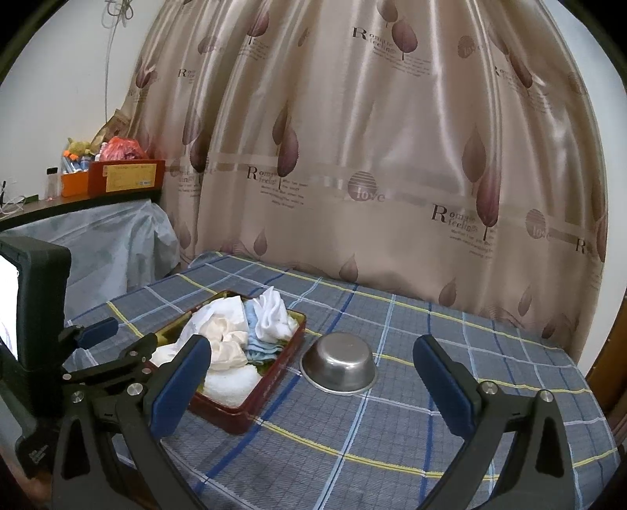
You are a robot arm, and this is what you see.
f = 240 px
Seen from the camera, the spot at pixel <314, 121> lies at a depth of 54.3 centimetres.
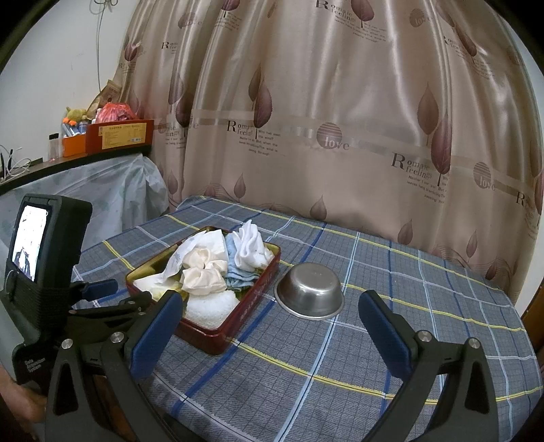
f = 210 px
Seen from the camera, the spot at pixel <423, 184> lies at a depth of 44.9 centimetres.
